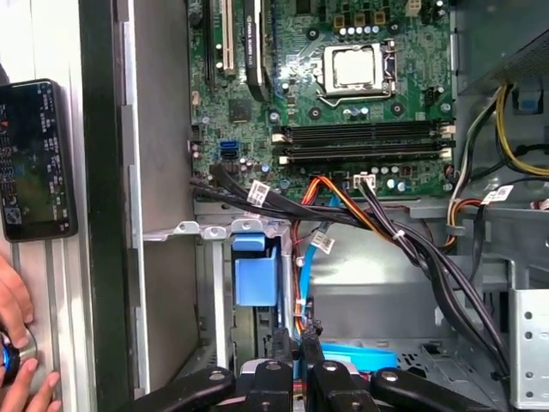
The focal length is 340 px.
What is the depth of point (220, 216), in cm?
33.7
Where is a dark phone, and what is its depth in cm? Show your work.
Position in the image: (39, 208)
Edges: (23, 83), (41, 239)
Apparent size = sqrt((41 - 23)**2 + (239 - 83)**2) = 157 px
Real size ~ 16.4 cm
Depth = focal length * real size / apparent size = 340 * 16.4 / 157 = 35.5 cm
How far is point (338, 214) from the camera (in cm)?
27.1
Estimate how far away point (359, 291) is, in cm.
33.6
